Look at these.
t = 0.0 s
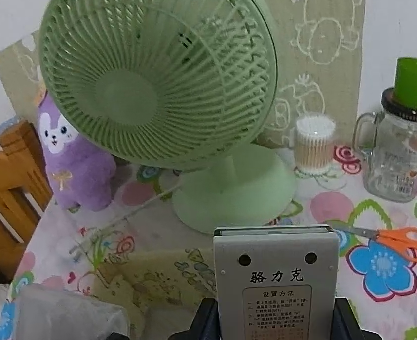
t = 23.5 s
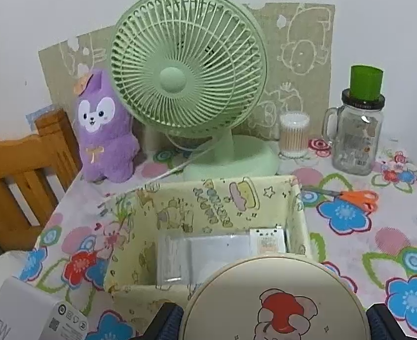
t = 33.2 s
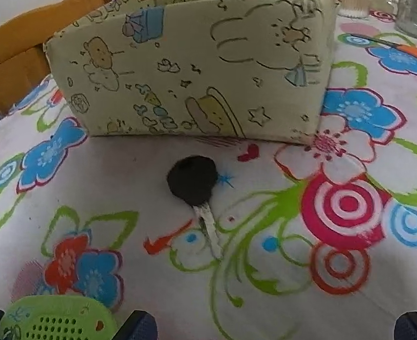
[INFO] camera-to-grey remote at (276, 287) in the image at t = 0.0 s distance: 9.7cm
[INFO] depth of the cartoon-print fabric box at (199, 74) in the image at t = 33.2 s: 17.6cm
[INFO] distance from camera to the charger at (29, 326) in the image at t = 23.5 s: 11.0cm
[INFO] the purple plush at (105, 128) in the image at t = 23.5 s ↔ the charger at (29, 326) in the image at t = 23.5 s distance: 47.3cm
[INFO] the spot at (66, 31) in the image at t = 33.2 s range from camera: 21.1cm
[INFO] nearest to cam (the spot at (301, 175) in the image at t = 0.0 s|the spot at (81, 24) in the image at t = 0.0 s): The spot at (81, 24) in the image at t = 0.0 s
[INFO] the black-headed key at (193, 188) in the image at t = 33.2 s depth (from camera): 17.9cm
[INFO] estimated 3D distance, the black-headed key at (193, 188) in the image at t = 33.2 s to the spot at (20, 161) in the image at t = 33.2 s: 21.7cm
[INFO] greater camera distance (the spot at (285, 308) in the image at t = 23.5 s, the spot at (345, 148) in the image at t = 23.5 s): The spot at (345, 148) in the image at t = 23.5 s
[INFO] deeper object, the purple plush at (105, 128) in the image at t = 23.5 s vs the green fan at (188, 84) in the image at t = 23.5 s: The purple plush
